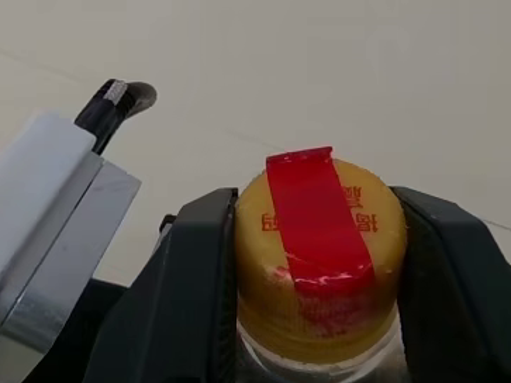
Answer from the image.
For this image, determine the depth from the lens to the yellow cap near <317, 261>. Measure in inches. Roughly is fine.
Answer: Approximately 3 in.
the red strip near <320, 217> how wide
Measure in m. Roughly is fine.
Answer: 0.01 m or so.
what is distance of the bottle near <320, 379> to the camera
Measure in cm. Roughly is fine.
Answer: The depth is 9 cm.
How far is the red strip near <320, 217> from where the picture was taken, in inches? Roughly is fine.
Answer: 3 in or so.
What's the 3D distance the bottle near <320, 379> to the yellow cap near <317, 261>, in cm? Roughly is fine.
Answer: Somewhere around 3 cm.
